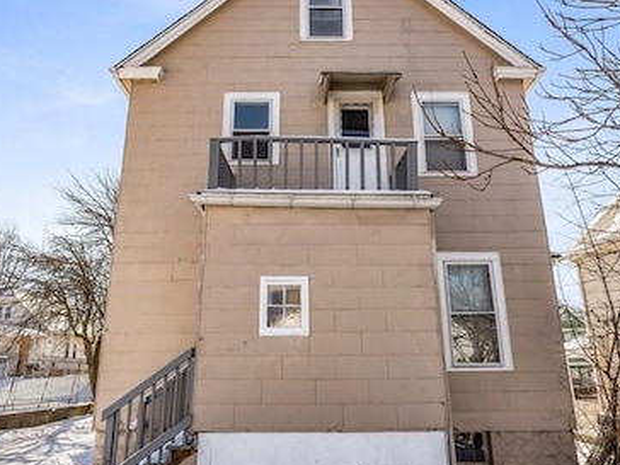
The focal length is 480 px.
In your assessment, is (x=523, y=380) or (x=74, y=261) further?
(x=74, y=261)

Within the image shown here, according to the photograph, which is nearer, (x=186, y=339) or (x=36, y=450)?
(x=186, y=339)

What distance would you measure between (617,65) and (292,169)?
5783mm

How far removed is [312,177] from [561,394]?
17.9 feet

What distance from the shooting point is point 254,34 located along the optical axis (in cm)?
972

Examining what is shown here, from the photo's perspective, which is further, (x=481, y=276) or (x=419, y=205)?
(x=481, y=276)

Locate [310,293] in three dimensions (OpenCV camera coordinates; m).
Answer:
(0.02, 0.82, 6.43)

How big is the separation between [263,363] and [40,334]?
24146 mm

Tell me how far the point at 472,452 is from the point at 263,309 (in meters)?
4.29

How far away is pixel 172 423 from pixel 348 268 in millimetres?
3108

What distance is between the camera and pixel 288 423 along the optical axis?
6.00m

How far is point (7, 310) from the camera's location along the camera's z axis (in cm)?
2872

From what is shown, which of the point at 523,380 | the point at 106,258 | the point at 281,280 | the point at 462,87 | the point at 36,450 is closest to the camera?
the point at 281,280

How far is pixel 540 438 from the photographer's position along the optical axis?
7501mm

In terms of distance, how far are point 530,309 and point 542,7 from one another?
19.0 feet

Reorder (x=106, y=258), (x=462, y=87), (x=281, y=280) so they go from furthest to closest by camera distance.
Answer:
(x=106, y=258), (x=462, y=87), (x=281, y=280)

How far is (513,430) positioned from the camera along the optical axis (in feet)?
24.7

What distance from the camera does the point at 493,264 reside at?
27.3ft

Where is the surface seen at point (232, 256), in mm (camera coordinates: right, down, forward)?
(-1053, 320, 6502)

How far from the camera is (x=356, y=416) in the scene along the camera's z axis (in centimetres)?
602

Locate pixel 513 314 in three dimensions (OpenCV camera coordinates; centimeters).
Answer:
(343, 137, 800)

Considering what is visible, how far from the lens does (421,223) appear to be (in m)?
6.68

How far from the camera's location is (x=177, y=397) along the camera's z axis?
20.9 feet
